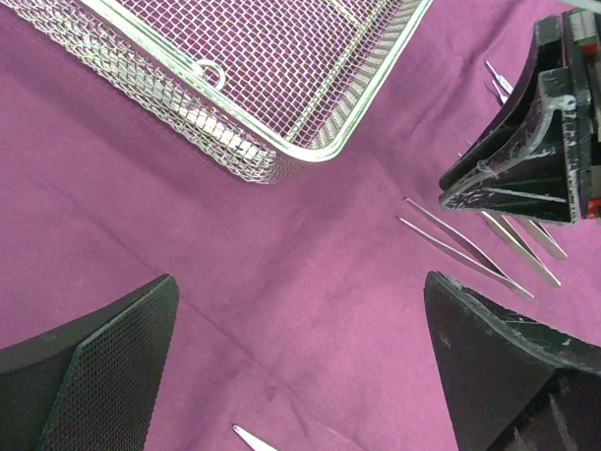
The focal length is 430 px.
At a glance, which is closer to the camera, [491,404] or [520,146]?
[491,404]

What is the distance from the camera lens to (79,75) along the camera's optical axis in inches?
9.37

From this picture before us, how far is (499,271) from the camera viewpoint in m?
0.33

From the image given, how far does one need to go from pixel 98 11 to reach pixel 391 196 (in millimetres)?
211

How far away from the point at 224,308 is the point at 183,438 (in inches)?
2.72

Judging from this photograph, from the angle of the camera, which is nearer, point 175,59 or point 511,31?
point 175,59

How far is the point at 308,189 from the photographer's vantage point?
0.921 ft

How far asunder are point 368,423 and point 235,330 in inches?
4.02

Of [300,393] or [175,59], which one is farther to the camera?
[300,393]

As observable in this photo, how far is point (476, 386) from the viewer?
104mm

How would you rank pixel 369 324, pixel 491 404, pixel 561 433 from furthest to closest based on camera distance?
pixel 369 324
pixel 491 404
pixel 561 433

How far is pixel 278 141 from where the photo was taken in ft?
0.66

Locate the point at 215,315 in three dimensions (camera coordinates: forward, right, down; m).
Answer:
(0.238, -0.047, 0.050)

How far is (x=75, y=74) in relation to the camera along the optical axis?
9.33 inches

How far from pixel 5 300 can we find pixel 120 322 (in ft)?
0.46

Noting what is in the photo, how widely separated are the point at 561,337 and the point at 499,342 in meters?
0.01

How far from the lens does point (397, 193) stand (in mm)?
311

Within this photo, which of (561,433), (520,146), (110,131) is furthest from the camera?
(110,131)

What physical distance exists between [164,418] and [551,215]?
0.803 ft

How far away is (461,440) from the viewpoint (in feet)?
0.38

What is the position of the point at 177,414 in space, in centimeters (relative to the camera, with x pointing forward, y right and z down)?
(21.8, -6.4, 9.7)

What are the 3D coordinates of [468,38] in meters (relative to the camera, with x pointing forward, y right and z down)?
(0.387, 0.154, -0.171)

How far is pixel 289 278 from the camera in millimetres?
261
